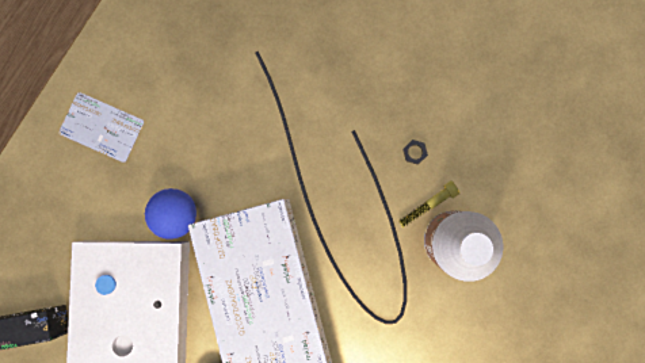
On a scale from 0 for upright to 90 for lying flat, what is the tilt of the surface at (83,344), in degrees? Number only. 90
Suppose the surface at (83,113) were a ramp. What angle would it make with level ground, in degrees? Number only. 0
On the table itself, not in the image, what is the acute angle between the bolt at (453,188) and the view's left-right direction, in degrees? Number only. 34
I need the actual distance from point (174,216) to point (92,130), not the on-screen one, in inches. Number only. 6.2
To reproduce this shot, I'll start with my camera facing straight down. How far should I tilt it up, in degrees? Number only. 3
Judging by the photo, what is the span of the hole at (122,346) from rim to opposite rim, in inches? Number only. 0.9
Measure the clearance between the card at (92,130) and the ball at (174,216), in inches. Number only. 2.4
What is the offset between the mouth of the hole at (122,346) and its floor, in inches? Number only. 0.6
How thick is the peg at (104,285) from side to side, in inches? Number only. 0.8
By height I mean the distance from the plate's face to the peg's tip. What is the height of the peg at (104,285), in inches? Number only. 0.3
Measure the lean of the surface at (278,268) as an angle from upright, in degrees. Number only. 90
